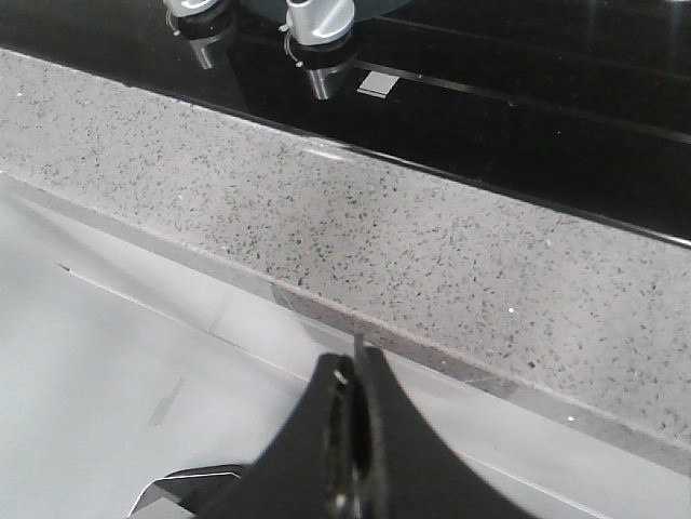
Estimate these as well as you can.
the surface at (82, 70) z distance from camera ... 14 inches
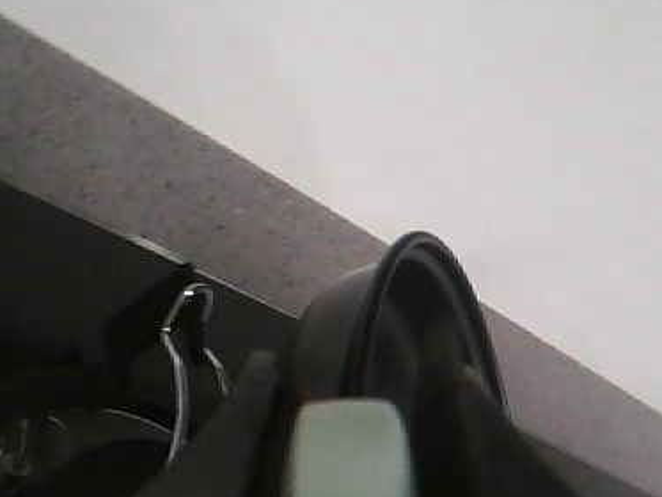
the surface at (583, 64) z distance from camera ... 18 inches
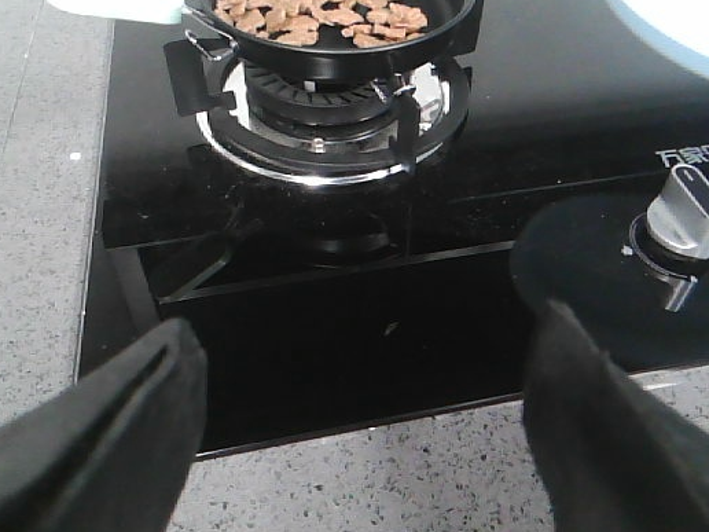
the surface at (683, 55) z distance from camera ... 11 inches
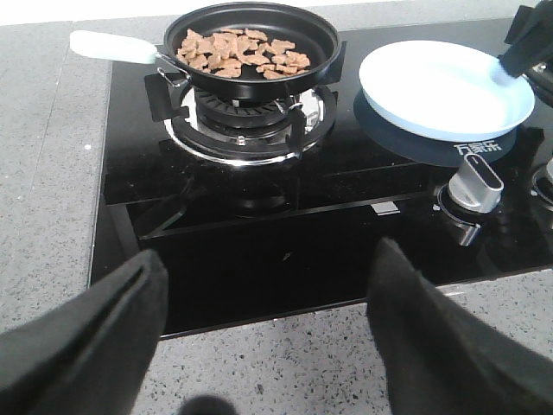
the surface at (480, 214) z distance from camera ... 14 inches
